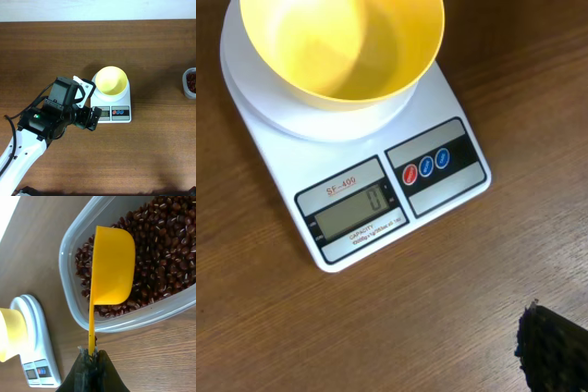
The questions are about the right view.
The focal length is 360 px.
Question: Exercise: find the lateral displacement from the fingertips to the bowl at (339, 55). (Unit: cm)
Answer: left by 1.4 centimetres

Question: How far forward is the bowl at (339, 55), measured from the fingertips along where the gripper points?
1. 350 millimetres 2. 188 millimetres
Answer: 2.

